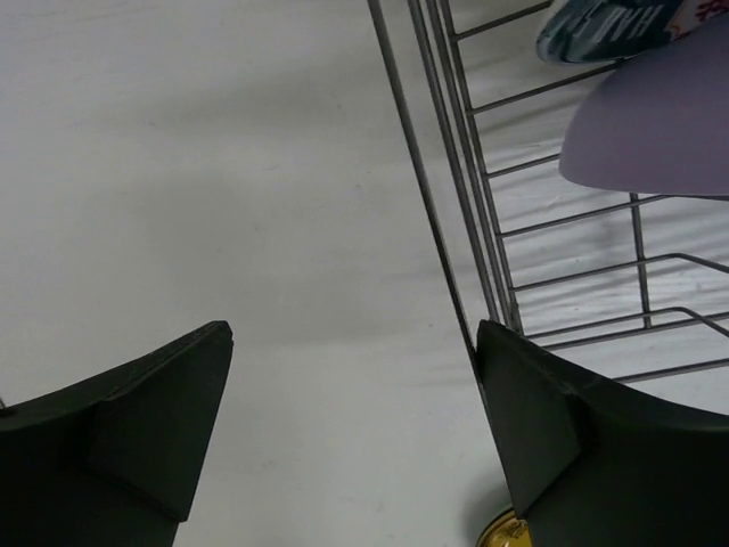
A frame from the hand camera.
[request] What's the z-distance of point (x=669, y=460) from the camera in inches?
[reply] 2 inches.
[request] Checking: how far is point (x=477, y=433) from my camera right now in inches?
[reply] 12 inches.
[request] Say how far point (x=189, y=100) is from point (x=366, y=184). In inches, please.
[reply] 4 inches.
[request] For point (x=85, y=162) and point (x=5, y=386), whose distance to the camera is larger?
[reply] Point (x=5, y=386).
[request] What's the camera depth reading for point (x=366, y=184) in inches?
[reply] 9 inches.
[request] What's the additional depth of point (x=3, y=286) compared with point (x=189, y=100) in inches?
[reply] 3 inches.
